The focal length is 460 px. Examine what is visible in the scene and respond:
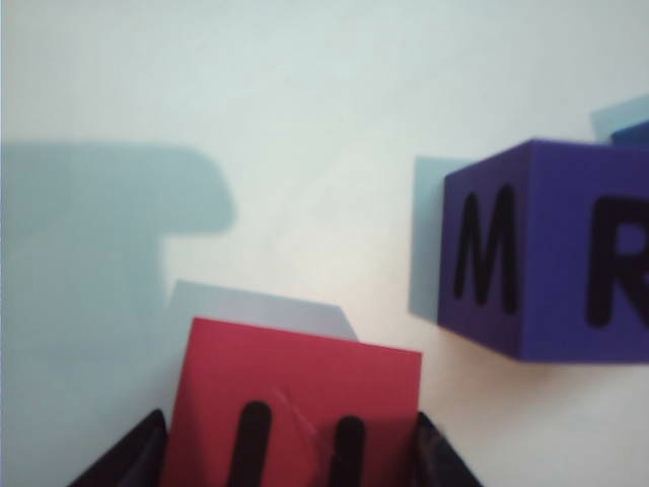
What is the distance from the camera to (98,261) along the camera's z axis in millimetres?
138

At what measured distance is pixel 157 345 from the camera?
141 mm

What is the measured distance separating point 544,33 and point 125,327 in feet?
0.55

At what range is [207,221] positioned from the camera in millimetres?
143

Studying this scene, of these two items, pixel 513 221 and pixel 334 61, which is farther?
pixel 334 61

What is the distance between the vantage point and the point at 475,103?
0.513 feet

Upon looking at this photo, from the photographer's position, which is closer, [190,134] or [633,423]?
[190,134]

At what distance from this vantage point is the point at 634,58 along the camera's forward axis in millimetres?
165

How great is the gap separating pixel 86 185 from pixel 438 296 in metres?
0.12

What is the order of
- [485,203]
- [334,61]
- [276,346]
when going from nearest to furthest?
[276,346]
[485,203]
[334,61]

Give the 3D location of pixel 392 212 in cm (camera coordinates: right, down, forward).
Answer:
(2.0, -1.1, 15.2)

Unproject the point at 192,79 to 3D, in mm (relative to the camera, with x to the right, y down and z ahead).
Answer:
(-43, -51, 142)

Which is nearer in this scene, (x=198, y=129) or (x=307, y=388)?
(x=307, y=388)

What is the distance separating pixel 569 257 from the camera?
0.11m

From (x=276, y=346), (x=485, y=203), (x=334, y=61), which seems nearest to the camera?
(x=276, y=346)

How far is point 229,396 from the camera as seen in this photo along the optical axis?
9.5 centimetres

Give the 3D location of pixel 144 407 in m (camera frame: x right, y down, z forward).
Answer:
(-0.057, 0.049, 0.141)

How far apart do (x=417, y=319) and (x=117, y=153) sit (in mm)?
108

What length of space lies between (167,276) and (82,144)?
4.6 cm

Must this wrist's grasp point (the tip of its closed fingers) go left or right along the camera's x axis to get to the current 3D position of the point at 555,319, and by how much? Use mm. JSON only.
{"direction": "right", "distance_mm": 60}

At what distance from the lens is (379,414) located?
0.326ft

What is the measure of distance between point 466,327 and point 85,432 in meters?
0.12

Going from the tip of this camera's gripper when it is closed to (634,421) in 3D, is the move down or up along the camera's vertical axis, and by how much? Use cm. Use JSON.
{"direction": "down", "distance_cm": 2.6}

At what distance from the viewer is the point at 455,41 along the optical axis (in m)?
0.15

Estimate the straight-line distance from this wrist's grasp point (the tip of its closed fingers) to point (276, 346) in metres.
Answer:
0.02

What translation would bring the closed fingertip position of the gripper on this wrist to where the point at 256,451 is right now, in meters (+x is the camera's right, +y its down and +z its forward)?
(-0.007, 0.005, 0.000)
